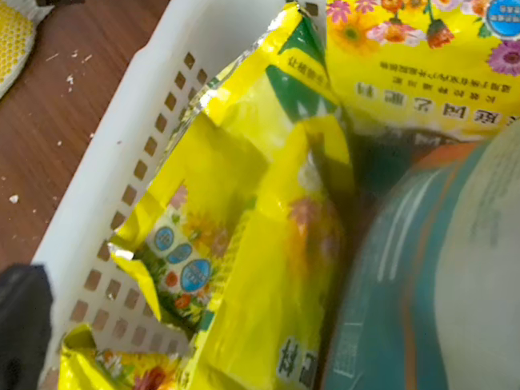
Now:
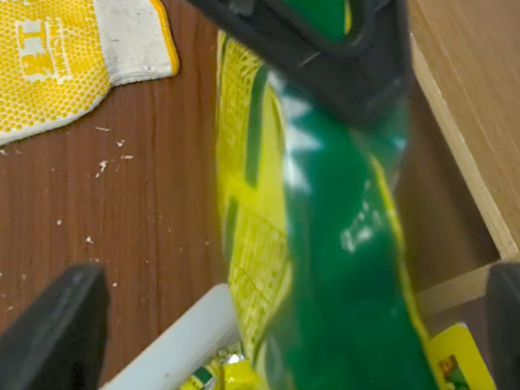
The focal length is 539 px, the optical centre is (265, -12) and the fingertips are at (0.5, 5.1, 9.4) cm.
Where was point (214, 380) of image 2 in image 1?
[189, 122]
